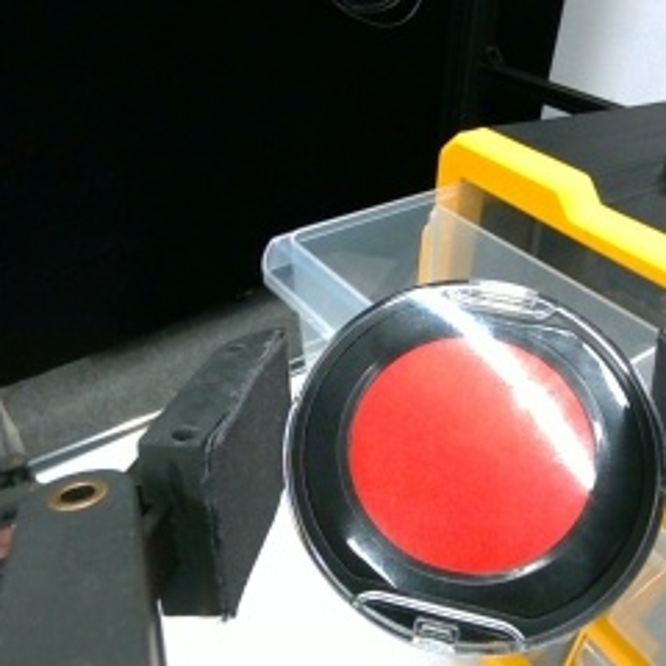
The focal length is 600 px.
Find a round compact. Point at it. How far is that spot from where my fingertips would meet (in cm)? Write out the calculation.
Where the fingertips would meet: pixel (468, 379), depth ~ 11.2 cm
Round compact: pixel (475, 464), depth ~ 7.9 cm
Forward = object depth - fingertip depth = 7.9 - 11.2 = -3.3 cm
Right of the fingertips ~ -0.2 cm
Down from the fingertips ~ 0.9 cm
Distance = sqrt(forward**2 + right**2 + down**2) = sqrt((-3.3)**2 + (-0.2)**2 + 0.9**2) = 3.4 cm
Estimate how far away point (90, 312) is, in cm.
142.9
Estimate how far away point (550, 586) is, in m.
0.073
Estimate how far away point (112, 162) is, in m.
1.269
